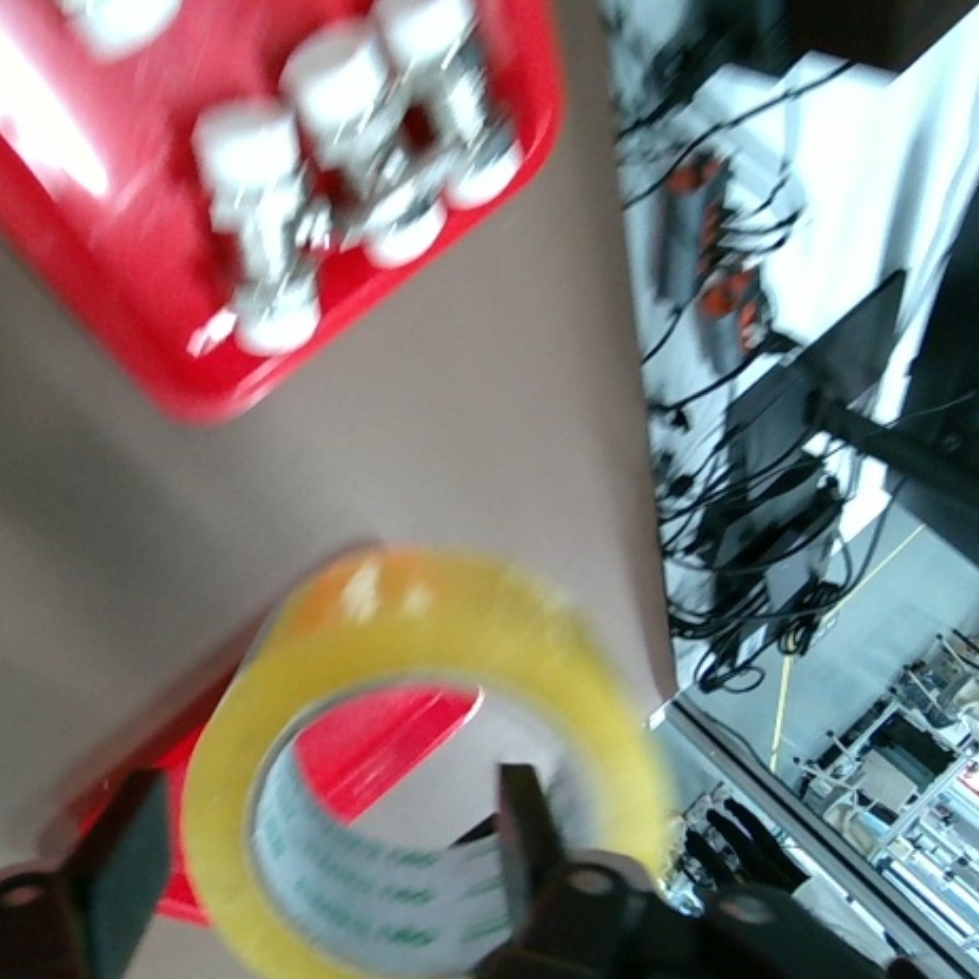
Query: How far must the jaws travel forward to reach the level of the tape?
Result: 70 millimetres
Query: How big is the sideways gap from the hand to the tape, and which way?
Result: Left by 9 millimetres
